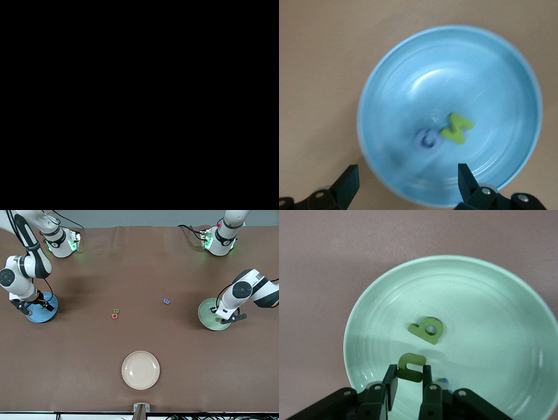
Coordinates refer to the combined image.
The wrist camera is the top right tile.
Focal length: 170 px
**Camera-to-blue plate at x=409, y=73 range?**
187 mm

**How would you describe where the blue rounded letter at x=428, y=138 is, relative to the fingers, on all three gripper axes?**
right: 21 mm, then up: 17 mm, then forward: 36 mm

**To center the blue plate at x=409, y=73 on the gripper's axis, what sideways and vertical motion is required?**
right: 0 mm, then up: 91 mm

